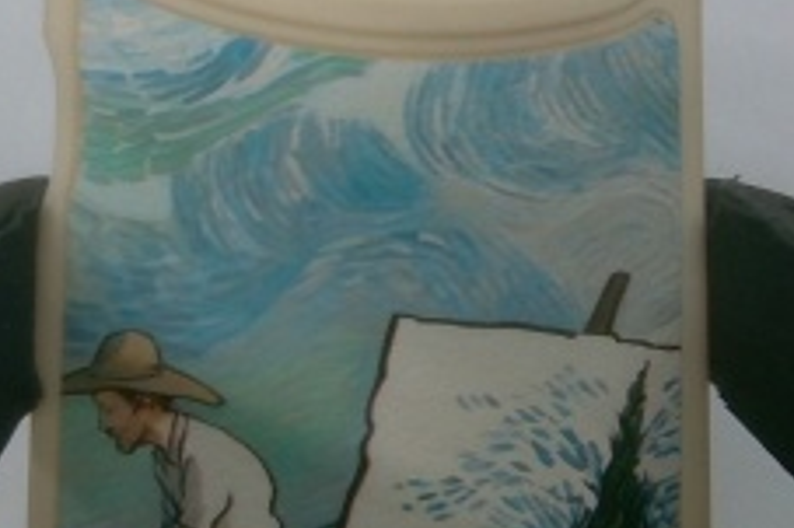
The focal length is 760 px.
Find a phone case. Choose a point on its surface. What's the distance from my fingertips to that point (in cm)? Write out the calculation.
Where the fingertips would meet: pixel (363, 205), depth ~ 11.2 cm
Phone case: pixel (372, 344), depth ~ 7.3 cm
Forward = object depth - fingertip depth = 7.3 - 11.2 = -3.9 cm
Right of the fingertips ~ -0.2 cm
Down from the fingertips ~ 1.1 cm
Total distance = sqrt(forward**2 + right**2 + down**2) = sqrt((-3.9)**2 + (-0.2)**2 + 1.1**2) = 4.1 cm
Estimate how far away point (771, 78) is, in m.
0.22
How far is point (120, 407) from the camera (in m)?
0.07
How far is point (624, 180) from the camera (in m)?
0.08
